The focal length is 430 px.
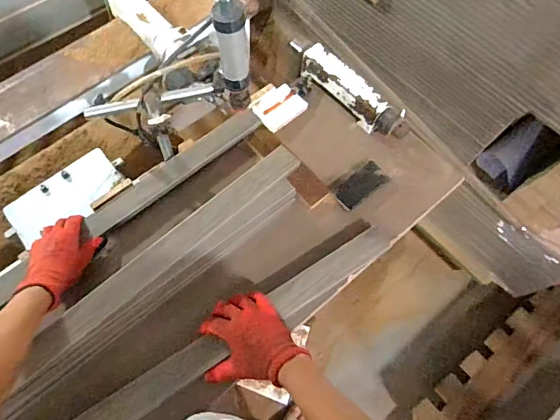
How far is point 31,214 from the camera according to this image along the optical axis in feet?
2.729

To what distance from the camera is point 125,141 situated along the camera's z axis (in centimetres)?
112.0

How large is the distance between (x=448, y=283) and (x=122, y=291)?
133.2 centimetres

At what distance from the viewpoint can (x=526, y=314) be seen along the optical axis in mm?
1550

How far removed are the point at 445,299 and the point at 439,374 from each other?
0.271 metres

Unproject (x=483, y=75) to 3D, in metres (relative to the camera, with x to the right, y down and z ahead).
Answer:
(0.539, -0.360, 1.202)

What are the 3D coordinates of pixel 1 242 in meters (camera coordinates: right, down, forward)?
(-0.672, 0.079, 0.988)

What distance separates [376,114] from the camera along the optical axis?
0.830 metres

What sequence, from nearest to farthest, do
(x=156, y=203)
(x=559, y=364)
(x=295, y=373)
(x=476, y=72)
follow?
(x=295, y=373), (x=156, y=203), (x=476, y=72), (x=559, y=364)

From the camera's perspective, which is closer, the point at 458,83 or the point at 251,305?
the point at 251,305

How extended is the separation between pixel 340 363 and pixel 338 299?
0.700ft

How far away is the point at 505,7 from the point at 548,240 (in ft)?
2.130

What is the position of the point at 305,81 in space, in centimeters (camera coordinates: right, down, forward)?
(5.2, -27.0, 91.0)

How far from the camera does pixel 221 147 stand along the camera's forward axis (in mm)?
829

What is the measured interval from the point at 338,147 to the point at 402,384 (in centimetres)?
94.1

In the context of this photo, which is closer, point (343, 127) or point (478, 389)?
point (343, 127)

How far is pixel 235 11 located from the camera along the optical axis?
1.989 feet

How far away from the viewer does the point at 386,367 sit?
1508 mm

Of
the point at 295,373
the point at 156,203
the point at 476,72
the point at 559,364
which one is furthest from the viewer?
the point at 559,364

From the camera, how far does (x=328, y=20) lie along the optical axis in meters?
1.387

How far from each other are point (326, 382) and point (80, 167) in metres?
0.635

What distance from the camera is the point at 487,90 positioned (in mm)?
1206

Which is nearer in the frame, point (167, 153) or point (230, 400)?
point (167, 153)
